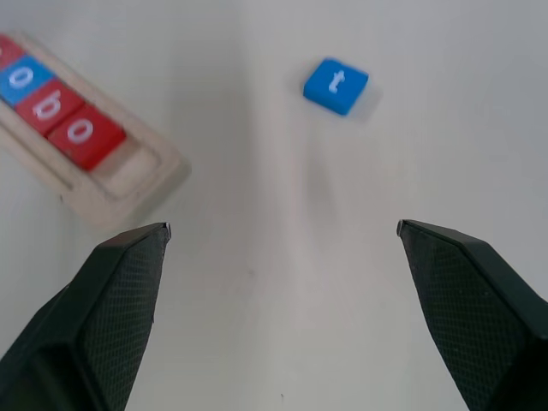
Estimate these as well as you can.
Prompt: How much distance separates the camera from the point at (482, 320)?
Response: Approximately 6.5 cm

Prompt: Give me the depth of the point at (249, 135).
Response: Approximately 20.6 cm

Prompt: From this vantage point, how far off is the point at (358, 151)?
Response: Approximately 19.9 cm

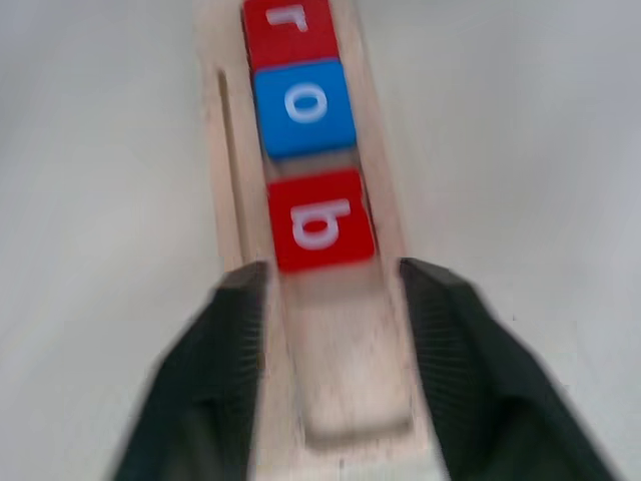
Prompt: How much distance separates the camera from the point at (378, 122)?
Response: Approximately 14.1 cm

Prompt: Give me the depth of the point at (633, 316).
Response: Approximately 13.3 cm

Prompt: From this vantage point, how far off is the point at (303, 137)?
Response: Approximately 13.1 cm

